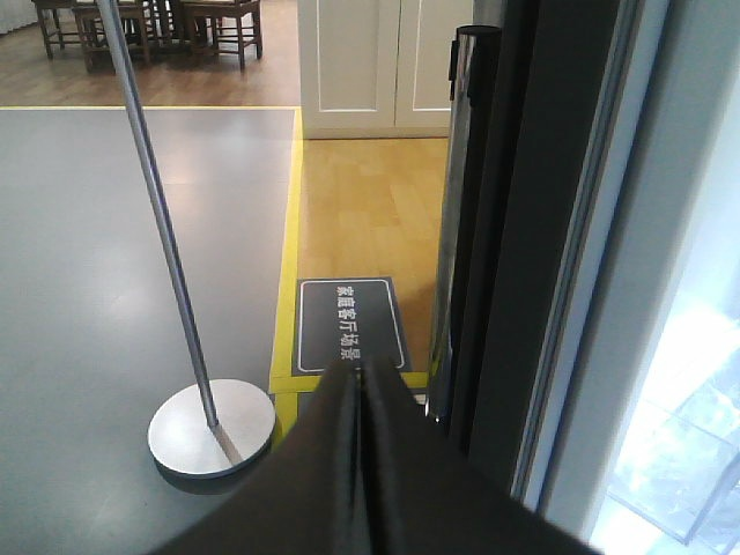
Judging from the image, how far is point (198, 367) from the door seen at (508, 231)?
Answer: 100.3 cm
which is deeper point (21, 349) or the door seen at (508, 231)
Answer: point (21, 349)
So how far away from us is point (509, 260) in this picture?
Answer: 32.2 cm
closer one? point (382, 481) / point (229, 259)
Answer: point (382, 481)
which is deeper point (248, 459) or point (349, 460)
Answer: point (248, 459)
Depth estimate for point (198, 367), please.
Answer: 119.6 cm
